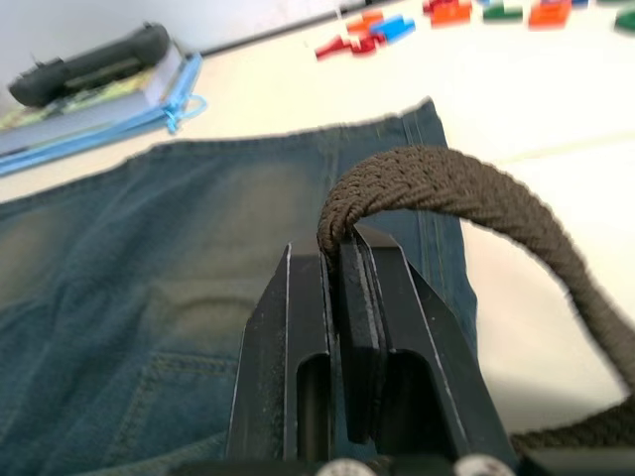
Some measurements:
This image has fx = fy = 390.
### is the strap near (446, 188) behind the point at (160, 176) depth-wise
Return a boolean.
False

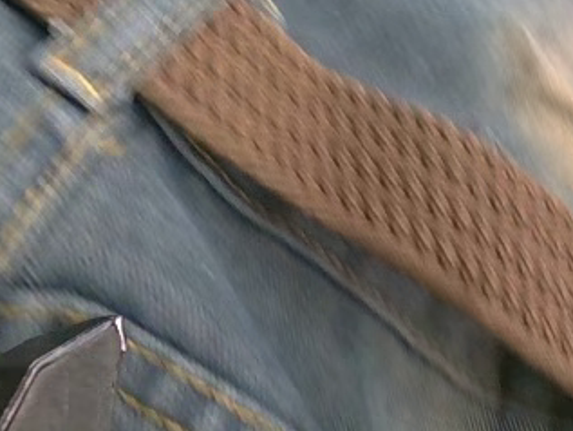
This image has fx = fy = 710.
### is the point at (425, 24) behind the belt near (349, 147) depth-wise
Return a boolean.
True

